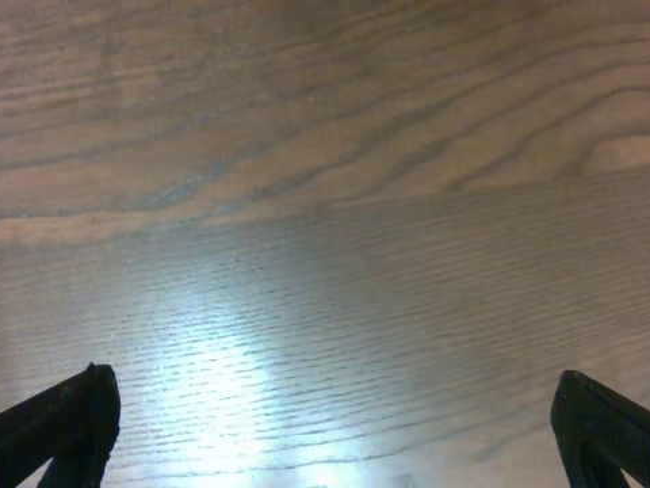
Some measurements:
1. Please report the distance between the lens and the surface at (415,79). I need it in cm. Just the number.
23.5
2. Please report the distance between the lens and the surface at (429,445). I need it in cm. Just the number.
28.1
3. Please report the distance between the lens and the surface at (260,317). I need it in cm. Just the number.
26.3
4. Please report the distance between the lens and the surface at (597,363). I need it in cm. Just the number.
27.0
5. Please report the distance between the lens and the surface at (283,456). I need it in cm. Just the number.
28.2
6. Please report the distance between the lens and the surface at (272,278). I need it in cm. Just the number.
25.8
